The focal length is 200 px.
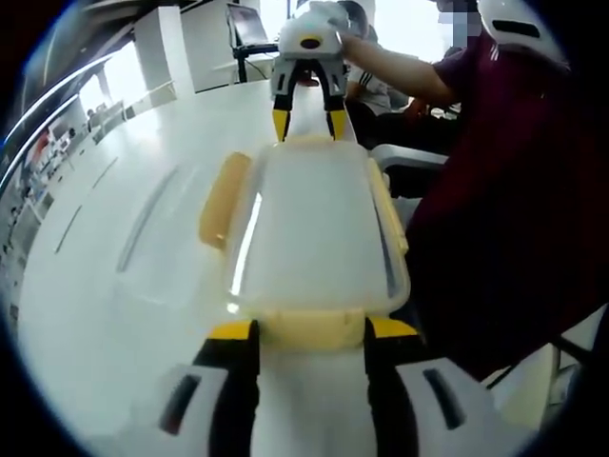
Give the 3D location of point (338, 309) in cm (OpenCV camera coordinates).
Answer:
(2.0, 5.3, 12.0)

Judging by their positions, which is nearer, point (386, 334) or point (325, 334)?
point (386, 334)

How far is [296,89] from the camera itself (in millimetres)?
445

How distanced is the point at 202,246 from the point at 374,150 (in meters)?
0.43

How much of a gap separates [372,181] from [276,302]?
145 millimetres

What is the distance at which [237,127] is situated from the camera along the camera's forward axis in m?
0.30

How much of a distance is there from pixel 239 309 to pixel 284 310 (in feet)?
0.12

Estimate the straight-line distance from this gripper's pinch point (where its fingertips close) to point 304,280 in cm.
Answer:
1.8

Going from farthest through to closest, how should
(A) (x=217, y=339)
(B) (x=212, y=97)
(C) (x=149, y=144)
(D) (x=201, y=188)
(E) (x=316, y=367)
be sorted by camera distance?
(B) (x=212, y=97) > (C) (x=149, y=144) > (D) (x=201, y=188) > (E) (x=316, y=367) > (A) (x=217, y=339)

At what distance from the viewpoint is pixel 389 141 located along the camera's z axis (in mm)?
770

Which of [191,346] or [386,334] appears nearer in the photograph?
[386,334]

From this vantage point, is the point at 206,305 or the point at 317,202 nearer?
the point at 206,305

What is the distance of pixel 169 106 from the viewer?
531 millimetres

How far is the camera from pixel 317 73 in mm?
214

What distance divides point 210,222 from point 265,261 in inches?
2.00

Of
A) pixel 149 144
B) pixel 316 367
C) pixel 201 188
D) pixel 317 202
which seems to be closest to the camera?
pixel 316 367

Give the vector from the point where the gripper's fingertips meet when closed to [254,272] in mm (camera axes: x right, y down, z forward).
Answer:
(-36, -17, 16)

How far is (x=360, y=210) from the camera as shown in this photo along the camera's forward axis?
0.566ft

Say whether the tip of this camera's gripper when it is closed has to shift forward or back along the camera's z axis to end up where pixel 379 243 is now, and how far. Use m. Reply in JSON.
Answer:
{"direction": "forward", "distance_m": 0.026}

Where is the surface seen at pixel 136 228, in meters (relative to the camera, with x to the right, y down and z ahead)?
(-0.206, 0.001, 0.176)

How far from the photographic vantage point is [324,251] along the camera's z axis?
5.89 inches

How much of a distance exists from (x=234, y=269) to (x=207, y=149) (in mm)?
214

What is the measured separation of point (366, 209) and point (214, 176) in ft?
0.58

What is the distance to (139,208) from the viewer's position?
7.68 inches

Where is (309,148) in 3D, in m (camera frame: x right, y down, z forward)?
(0.003, -0.098, 0.235)

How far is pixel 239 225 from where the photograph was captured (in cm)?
16.2

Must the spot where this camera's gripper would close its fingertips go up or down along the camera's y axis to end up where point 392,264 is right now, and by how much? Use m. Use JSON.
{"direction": "up", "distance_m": 0.023}
